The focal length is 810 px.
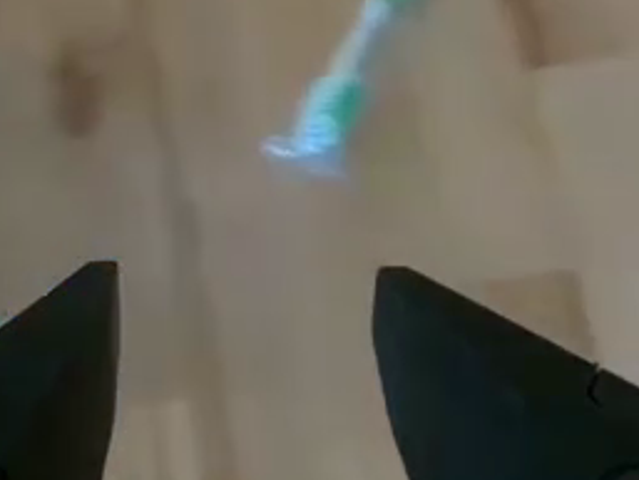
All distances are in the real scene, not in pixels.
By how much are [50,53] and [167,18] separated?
45mm

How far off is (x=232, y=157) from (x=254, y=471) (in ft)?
0.327

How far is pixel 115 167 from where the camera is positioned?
26.5 centimetres

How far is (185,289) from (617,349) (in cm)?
13.1

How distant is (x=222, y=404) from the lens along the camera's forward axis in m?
0.244

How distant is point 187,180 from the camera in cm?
26.6

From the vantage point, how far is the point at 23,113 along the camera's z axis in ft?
0.879

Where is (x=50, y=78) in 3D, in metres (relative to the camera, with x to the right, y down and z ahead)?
(-0.095, -0.057, 0.273)

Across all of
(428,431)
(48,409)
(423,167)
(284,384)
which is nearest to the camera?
(48,409)

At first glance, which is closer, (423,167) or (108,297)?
(108,297)

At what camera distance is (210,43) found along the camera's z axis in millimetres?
283

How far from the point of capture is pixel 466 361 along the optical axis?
0.272ft

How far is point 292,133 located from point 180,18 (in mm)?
61

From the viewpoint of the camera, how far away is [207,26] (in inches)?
11.23

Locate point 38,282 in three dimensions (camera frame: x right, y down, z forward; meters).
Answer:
(-0.090, 0.014, 0.250)

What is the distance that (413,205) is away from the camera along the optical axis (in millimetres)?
271

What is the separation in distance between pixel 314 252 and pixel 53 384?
194 mm

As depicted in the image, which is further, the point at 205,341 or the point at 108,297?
the point at 205,341

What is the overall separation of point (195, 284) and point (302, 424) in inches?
2.09

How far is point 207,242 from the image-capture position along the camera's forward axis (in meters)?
0.260

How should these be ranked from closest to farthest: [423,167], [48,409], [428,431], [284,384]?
1. [48,409]
2. [428,431]
3. [284,384]
4. [423,167]

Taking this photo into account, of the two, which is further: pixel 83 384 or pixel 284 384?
pixel 284 384

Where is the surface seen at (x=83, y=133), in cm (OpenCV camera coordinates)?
(-8.1, -3.7, 26.8)
